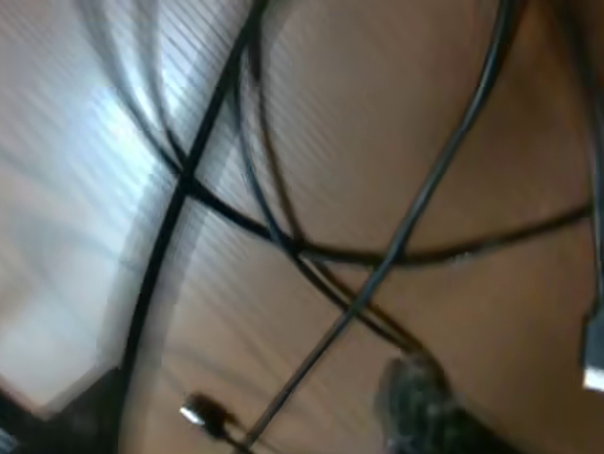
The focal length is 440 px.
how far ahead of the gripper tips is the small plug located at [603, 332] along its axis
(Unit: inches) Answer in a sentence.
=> Counting only the direction the gripper points, the small plug located at [603, 332] is ahead of the jaw tips by 3.1 in.
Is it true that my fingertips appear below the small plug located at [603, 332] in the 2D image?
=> Yes.
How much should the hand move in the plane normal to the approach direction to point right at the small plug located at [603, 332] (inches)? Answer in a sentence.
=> The sideways and vertical offset from the gripper's axis to the small plug located at [603, 332] is 5.8 in to the right and 1.5 in down.
